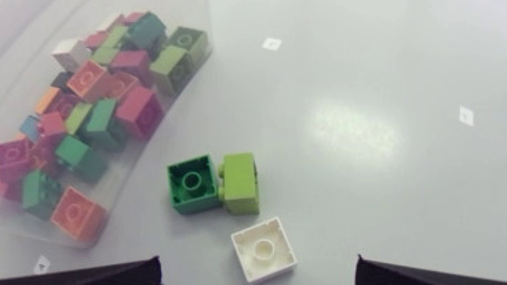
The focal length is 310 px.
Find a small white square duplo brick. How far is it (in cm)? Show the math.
Pixel: (262, 245)
Edge pixels: (238, 260), (289, 241)
Size in the image = √((289 − 238)² + (260 − 241)²) = 54 px
True size ≈ 3.3 cm
Depth = focal length × true size ÷ size in the image = 310 × 3.3 ÷ 54 = 18.9 cm
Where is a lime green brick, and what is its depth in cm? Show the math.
Pixel: (237, 172)
Edge pixels: (220, 185), (257, 183)
Size in the image = √((257 − 220)² + (185 − 183)²) = 37 px
True size ≈ 2.3 cm
Depth = focal length × true size ÷ size in the image = 310 × 2.3 ÷ 37 = 19.3 cm
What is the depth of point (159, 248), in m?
0.214
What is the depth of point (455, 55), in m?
0.261
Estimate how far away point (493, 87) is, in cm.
24.2
